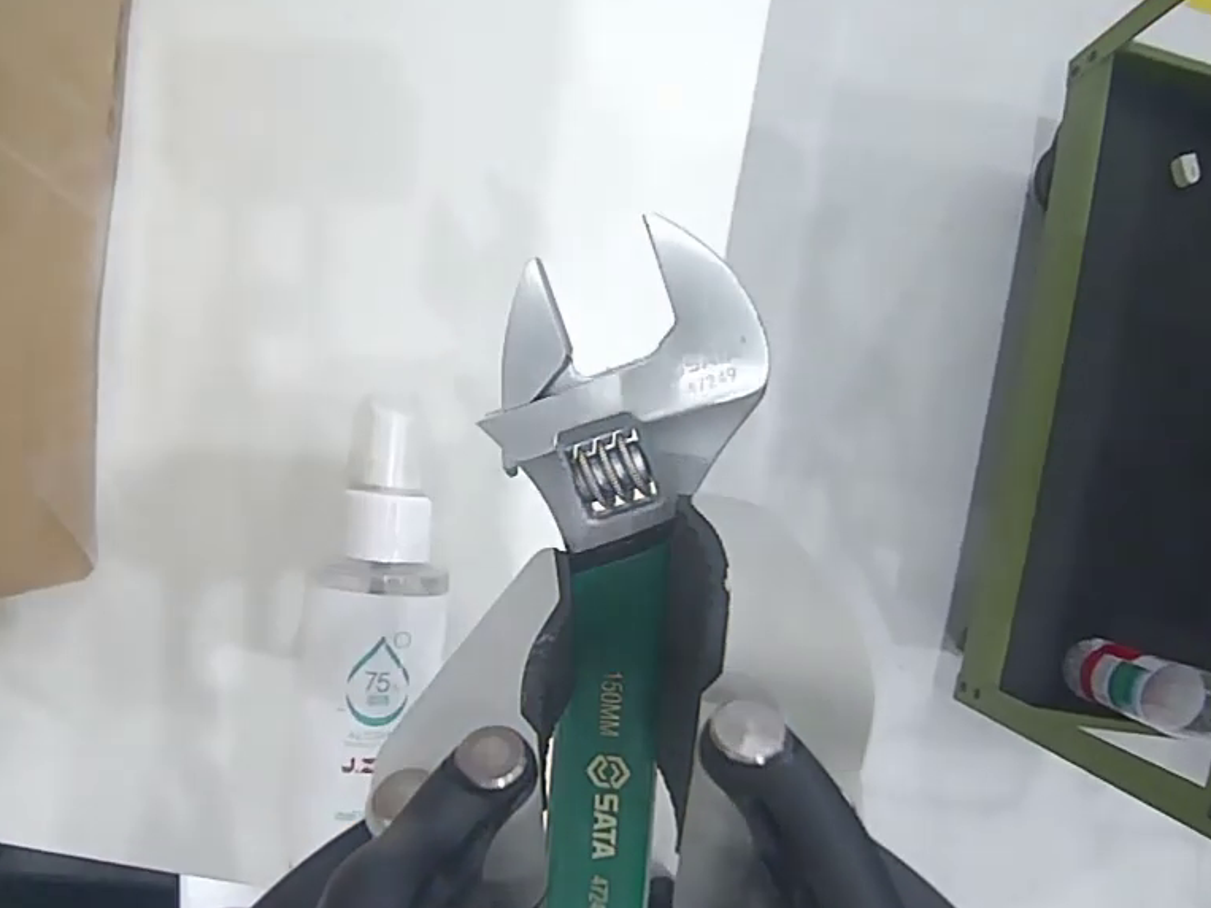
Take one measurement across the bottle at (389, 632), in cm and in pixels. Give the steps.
True span: about 4.3 cm
Endpoints: (303, 626), (443, 637)
Span in the image = sqrt((443 - 303)^2 + (637 - 626)^2) = 140 px
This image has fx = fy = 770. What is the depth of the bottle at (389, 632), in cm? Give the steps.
Depth = focal length * true span / span in the image = 770 * 4.3 / 140 = 23.6 cm
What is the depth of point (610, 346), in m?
0.23
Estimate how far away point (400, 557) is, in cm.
23.4
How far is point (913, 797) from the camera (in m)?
0.88
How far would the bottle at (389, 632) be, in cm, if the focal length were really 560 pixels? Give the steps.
Depth = focal length * true span / span in the image = 560 * 4.3 / 140 = 17.2 cm
